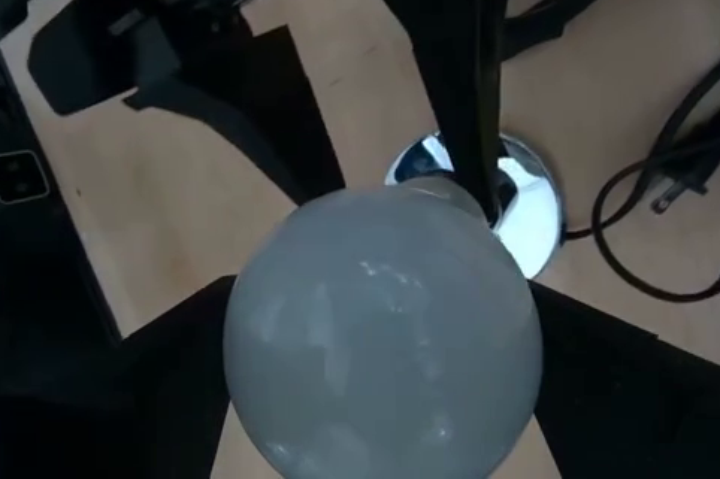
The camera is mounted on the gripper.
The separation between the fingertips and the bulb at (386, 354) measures 3.4 centimetres.
